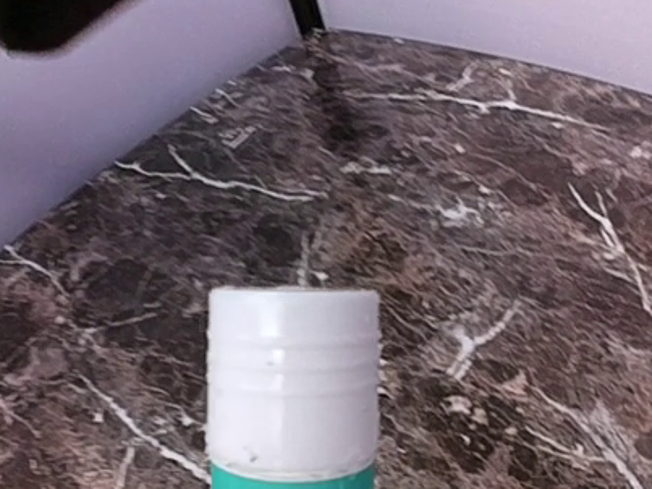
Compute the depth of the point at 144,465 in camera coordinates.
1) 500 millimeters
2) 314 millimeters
2)

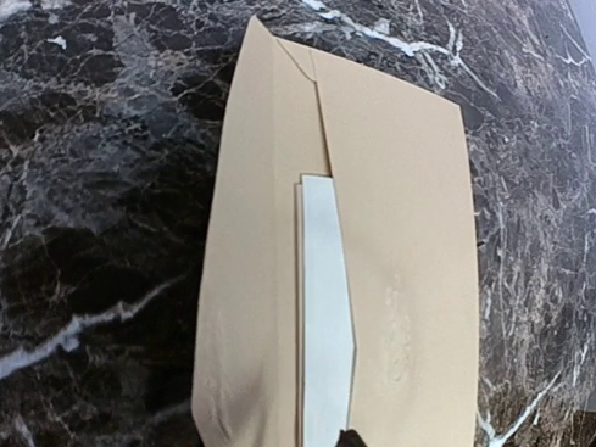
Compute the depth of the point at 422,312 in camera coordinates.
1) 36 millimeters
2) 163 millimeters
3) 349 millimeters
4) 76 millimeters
2)

